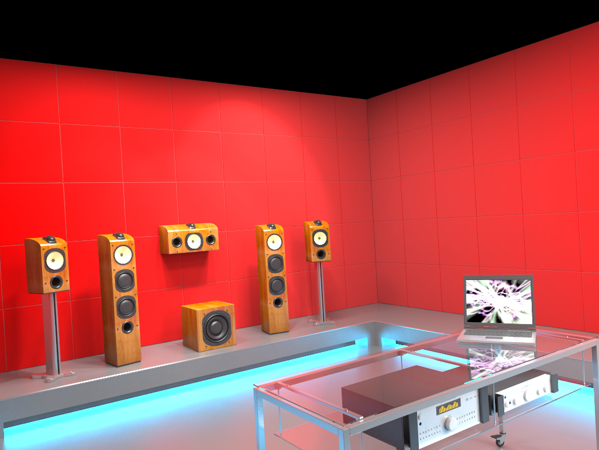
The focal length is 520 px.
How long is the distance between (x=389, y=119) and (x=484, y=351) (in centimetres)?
418

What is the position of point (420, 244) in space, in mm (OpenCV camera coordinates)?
(1344, 212, 5772)

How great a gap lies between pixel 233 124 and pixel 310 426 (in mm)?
3792

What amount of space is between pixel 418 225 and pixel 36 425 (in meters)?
4.07

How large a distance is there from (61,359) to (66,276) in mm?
890

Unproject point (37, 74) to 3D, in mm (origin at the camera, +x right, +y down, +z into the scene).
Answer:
(-2176, -1249, 4302)

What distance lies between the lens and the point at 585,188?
426cm

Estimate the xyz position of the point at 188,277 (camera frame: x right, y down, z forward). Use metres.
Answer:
(-1.07, 0.50, 5.00)

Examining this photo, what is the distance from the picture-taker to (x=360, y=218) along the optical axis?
6.26 m

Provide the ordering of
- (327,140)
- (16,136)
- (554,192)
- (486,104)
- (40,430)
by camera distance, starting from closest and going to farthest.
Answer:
(40,430) → (16,136) → (554,192) → (486,104) → (327,140)

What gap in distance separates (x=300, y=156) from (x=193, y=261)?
5.56 feet

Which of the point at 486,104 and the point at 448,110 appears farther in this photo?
the point at 448,110

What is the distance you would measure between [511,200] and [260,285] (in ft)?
8.22

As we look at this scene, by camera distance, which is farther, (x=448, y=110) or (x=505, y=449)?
(x=448, y=110)

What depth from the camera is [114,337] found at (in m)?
4.06

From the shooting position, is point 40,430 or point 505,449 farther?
point 40,430

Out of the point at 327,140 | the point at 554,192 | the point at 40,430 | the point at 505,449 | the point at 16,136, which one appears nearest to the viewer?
the point at 505,449

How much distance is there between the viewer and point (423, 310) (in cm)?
568

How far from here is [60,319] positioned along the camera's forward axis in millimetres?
4351

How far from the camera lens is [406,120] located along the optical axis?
5.84m

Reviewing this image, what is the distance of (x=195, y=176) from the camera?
16.6ft

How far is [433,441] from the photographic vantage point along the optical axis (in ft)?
6.04

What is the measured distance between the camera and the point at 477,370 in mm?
2015
